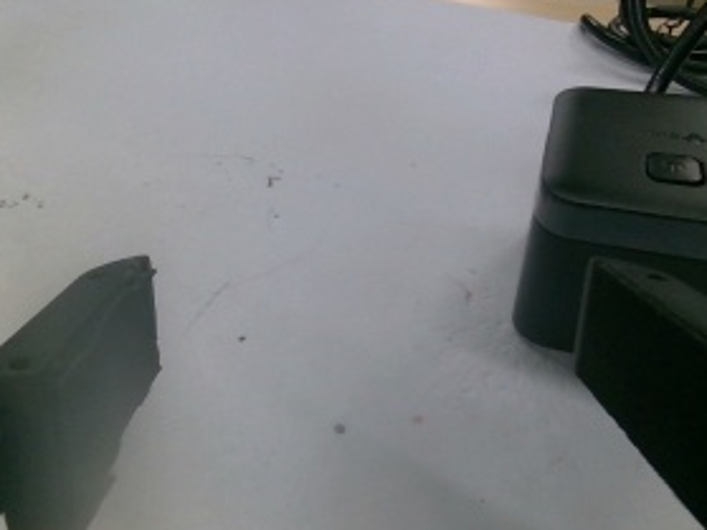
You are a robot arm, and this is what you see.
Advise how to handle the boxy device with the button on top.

Grip its sides, avoiding the button and cable

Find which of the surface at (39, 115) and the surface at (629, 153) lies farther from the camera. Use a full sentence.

Of the surface at (39, 115) and the surface at (629, 153), the more distant from the viewpoint is the surface at (39, 115).

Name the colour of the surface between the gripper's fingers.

White or pale grey

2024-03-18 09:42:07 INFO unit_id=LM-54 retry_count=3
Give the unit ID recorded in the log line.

LM-54

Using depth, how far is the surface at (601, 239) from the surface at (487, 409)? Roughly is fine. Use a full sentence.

The distance of the surface at (601, 239) from the surface at (487, 409) is about 6 centimetres.

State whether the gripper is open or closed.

The gripper is open.

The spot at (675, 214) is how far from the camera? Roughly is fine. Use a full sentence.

The distance between the lens and the spot at (675, 214) is 13 centimetres.

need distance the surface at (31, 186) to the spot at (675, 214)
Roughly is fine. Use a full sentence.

The real-world distance between the surface at (31, 186) and the spot at (675, 214) is approximately 26 centimetres.

